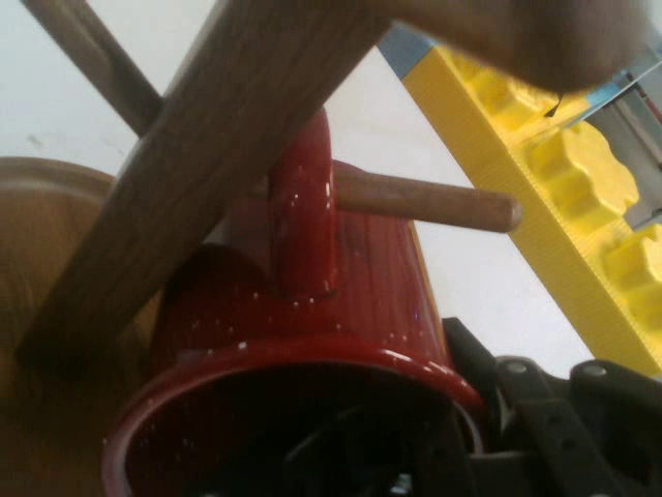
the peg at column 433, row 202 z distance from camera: 14.1 centimetres
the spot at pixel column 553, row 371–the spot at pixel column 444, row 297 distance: 9.5 centimetres
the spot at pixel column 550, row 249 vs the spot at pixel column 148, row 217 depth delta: 58.7 centimetres
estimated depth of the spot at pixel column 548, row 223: 72.8 centimetres
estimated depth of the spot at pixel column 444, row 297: 38.4 centimetres
